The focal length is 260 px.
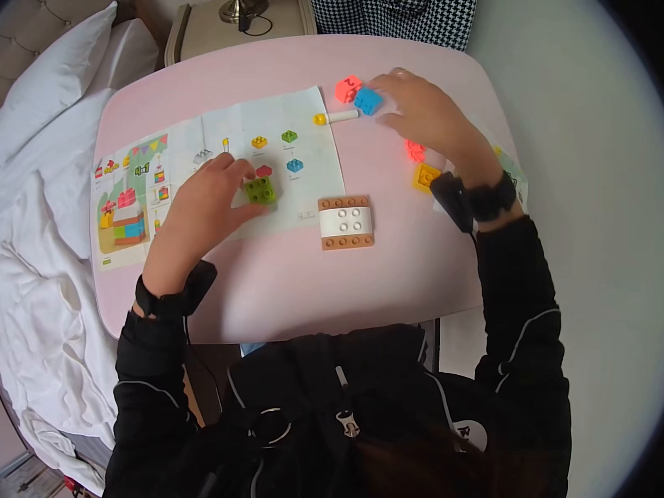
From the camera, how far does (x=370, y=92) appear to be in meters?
0.296

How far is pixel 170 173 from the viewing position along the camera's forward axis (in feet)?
0.982

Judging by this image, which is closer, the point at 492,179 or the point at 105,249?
the point at 492,179

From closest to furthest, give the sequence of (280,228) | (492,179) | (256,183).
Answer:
(492,179) < (256,183) < (280,228)

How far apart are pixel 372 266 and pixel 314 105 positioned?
233 millimetres

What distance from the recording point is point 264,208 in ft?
0.965

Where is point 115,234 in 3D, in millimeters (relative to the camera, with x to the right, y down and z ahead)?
(-337, -27, 293)

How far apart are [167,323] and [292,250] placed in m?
0.174

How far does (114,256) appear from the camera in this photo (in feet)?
0.960

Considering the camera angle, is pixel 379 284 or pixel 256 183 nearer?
pixel 256 183

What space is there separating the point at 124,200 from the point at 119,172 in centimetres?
5.2

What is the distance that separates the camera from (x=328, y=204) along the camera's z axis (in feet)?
1.013

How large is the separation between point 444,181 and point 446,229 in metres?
0.106

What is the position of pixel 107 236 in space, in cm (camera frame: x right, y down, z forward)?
(-36.1, -2.4, 29.3)

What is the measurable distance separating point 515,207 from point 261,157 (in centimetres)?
30.4

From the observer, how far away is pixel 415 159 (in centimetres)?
32.3

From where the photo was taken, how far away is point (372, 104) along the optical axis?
29.9cm

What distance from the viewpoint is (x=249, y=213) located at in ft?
0.891

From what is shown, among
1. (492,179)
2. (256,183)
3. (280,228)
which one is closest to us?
(492,179)

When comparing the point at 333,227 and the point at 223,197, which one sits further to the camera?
the point at 333,227

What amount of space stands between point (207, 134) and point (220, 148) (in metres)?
0.034

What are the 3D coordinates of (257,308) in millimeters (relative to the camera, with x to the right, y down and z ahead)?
(-95, 77, 313)

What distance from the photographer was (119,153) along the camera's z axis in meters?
0.291
